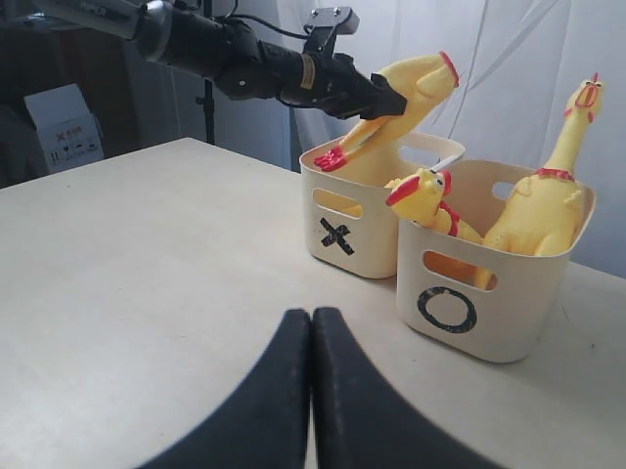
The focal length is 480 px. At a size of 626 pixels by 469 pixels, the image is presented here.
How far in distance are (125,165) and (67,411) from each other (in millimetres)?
671

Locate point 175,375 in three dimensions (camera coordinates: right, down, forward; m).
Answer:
(-0.142, 0.169, 0.506)

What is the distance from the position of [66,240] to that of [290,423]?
0.780 m

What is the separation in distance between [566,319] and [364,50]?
0.657 m

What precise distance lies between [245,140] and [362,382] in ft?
4.975

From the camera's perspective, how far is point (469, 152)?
3.018ft

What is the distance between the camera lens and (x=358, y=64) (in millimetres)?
1033

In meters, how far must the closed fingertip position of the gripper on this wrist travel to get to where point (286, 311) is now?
0.487

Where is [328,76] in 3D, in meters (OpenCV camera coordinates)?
(0.018, -0.148, 0.520)

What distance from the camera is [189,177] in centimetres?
98.6

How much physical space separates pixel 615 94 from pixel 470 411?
0.544 m

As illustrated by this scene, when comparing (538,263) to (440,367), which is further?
(440,367)

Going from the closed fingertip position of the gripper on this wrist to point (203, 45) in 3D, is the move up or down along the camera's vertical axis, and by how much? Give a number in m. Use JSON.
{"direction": "up", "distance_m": 0.184}

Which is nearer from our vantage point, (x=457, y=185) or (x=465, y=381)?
(x=465, y=381)

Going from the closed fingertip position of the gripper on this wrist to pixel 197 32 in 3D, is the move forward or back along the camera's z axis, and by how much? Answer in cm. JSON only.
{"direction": "forward", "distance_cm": 30.6}

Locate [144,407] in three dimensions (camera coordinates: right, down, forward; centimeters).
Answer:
(-16.2, 18.8, 47.0)

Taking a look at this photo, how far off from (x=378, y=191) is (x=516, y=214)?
16.1 cm

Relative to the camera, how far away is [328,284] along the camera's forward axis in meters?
0.654

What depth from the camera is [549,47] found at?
2.516 ft

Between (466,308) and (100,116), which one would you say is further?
(100,116)

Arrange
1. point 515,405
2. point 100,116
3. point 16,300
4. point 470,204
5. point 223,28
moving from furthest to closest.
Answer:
point 100,116
point 470,204
point 16,300
point 515,405
point 223,28

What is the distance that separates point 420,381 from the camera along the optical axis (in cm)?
50.5

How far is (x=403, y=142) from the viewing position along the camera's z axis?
815 millimetres

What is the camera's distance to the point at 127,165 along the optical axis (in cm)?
104.4

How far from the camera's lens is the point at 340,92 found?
1.756 ft

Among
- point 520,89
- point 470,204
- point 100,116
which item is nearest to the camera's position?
point 470,204

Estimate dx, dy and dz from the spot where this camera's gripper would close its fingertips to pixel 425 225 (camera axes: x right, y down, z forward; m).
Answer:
(0.116, -0.022, 0.374)
